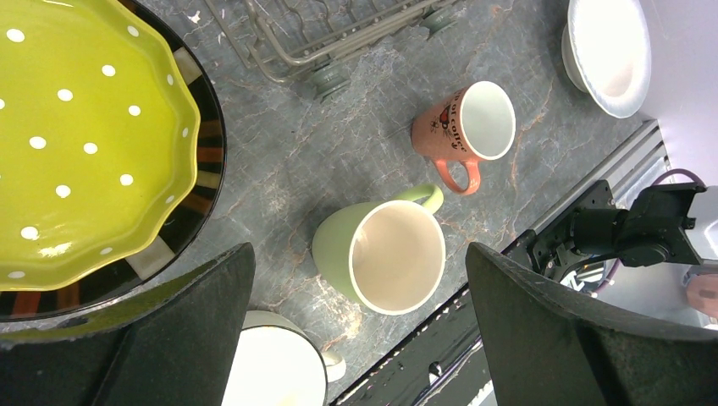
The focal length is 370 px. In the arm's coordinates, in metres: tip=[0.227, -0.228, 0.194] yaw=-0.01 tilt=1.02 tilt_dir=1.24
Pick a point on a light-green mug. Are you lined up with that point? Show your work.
Light-green mug: at (378, 244)
Spot straight below the gripper: (263, 237)
Gap right in the image ≈ 0.098 m
Gap up in the image ≈ -0.008 m
Image right, in the arm's axes = (cos(yaw), sin(yaw)) = (cos(-0.01), sin(-0.01)) = (1.000, -0.010)
Image up, in the arm's axes = (-sin(yaw), cos(yaw)) = (0.010, 1.000)
Move = gap right × image right + gap up × image up = 0.098 × (1.000, -0.010) + (-0.008) × (0.010, 1.000) = (0.098, -0.009) m
New position = tip + move = (0.227, -0.228) + (0.098, -0.009) = (0.325, -0.237) m
Distance to move = √(0.098² + (-0.009)²) = 0.098 m
Lined up (within 0.02 m)? 0.098 ≥ 0.02, so no
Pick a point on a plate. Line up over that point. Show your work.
Plate: at (101, 113)
Spot straight below the gripper: (263, 237)
Gap right in the image ≈ -0.113 m
Gap up in the image ≈ 0.085 m
Image right, in the arm's axes = (cos(yaw), sin(yaw)) = (cos(-0.01), sin(-0.01)) = (1.000, -0.010)
Image up, in the arm's axes = (-sin(yaw), cos(yaw)) = (0.010, 1.000)
Move = gap right × image right + gap up × image up = -0.113 × (1.000, -0.010) + 0.085 × (0.010, 1.000) = (-0.112, 0.086) m
New position = tip + move = (0.227, -0.228) + (-0.112, 0.086) = (0.115, -0.142) m
Distance to move = √((-0.112)² + 0.086²) = 0.141 m
Already lined up (within 0.02 m)? 0.141 ≥ 0.02, so no
